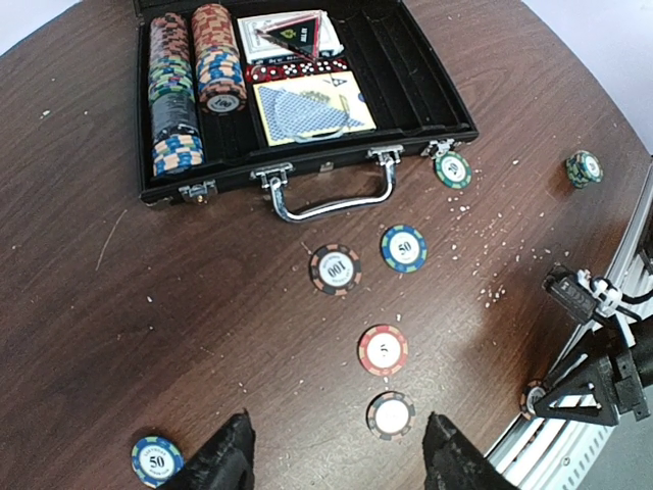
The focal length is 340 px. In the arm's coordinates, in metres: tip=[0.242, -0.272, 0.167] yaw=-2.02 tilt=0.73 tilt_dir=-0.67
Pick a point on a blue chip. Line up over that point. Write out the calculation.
Blue chip: at (404, 250)
Going straight down, the gripper lands at: (298, 383)
Offset right in the picture ~ 0.085 m
Offset up in the picture ~ 0.107 m
Picture right, in the arm's axes = (cos(yaw), sin(yaw)) = (cos(-2.02), sin(-2.02)) = (-0.434, -0.901)
Picture up, in the arm's axes = (-sin(yaw), cos(yaw)) = (0.901, -0.434)
Move = offset right * picture right + offset up * picture up = 0.085 * (-0.434, -0.901) + 0.107 * (0.901, -0.434) = (0.060, -0.123) m
Target = tip + move = (0.242, -0.272) + (0.060, -0.123) = (0.302, -0.395) m
Length of the move = sqrt(0.060**2 + (-0.123)**2) = 0.137 m
Lined up before the move (within 0.02 m)? 0.137 >= 0.02, so no
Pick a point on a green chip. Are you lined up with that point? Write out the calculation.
Green chip: at (452, 167)
Going straight down, the gripper lands at: (298, 383)
Offset right in the picture ~ 0.140 m
Offset up in the picture ~ 0.193 m
Picture right, in the arm's axes = (cos(yaw), sin(yaw)) = (cos(-2.02), sin(-2.02)) = (-0.434, -0.901)
Picture up, in the arm's axes = (-sin(yaw), cos(yaw)) = (0.901, -0.434)
Move = offset right * picture right + offset up * picture up = 0.140 * (-0.434, -0.901) + 0.193 * (0.901, -0.434) = (0.113, -0.210) m
Target = tip + move = (0.242, -0.272) + (0.113, -0.210) = (0.355, -0.482) m
Length of the move = sqrt(0.113**2 + (-0.210)**2) = 0.238 m
Lined up (within 0.02 m)? 0.238 >= 0.02, so no
